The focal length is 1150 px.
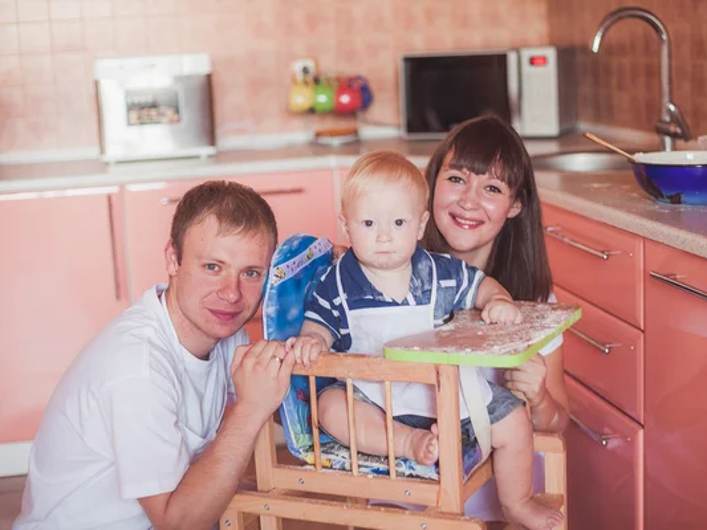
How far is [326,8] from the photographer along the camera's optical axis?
4213mm

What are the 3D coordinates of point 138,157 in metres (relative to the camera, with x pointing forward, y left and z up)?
(3.76, 0.70, 0.35)

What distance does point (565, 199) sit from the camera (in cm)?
268

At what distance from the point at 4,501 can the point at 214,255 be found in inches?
75.7

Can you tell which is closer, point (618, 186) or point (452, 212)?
point (452, 212)

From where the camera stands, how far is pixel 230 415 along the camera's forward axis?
1.79 m

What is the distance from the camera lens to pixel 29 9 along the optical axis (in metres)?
4.04

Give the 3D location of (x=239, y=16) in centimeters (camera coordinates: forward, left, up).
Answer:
(417, 41, 90)

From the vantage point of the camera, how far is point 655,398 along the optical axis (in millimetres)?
2337

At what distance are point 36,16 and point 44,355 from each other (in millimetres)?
1261

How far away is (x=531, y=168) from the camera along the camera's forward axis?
7.36ft

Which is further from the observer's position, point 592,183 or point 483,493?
point 592,183

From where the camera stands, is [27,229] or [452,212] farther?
[27,229]

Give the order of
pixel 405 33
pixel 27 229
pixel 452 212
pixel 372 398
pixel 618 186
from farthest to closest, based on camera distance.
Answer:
pixel 405 33, pixel 27 229, pixel 618 186, pixel 452 212, pixel 372 398

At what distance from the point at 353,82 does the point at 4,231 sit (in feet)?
4.50

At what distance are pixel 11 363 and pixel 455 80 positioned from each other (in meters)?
1.74

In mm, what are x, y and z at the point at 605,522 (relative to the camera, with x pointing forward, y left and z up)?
(2613, -576, -590)

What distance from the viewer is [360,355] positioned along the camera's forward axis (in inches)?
65.9

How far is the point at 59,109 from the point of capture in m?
4.11

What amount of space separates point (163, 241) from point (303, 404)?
180 cm

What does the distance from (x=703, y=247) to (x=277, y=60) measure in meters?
2.45

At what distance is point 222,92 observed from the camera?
4.20m

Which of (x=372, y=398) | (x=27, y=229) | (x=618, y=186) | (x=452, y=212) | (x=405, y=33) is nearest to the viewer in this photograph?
(x=372, y=398)
